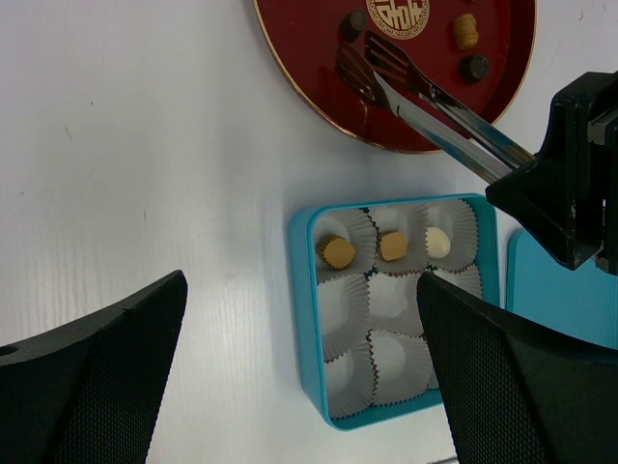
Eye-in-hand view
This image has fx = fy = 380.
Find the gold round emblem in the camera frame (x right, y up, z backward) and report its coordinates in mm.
(90, 208, -365)

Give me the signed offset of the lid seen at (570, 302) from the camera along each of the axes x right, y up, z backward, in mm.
(315, -82, -454)

